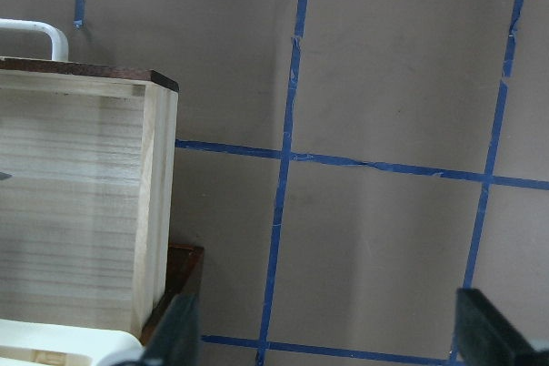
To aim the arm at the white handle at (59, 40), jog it twenty centimetres to the left and twelve centimetres up.
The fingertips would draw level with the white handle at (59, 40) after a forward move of twenty centimetres.
